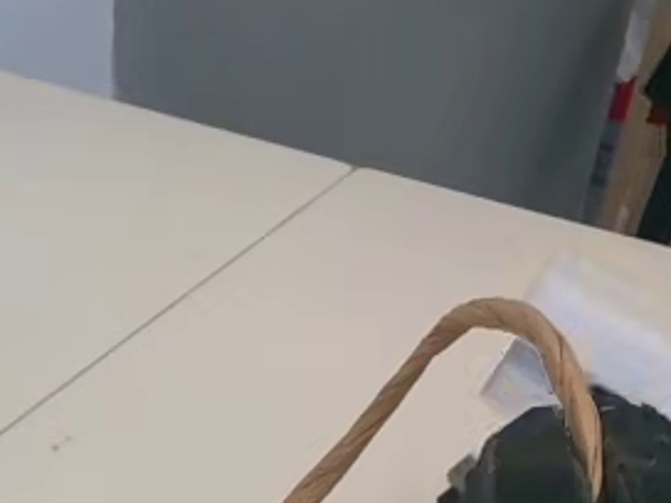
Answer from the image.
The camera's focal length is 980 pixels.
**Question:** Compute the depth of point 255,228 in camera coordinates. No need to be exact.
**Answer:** 24 inches

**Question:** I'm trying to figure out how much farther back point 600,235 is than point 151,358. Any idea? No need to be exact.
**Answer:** 9 inches

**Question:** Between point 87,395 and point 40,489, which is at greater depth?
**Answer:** point 87,395

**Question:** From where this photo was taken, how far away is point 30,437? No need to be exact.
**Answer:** 15 inches

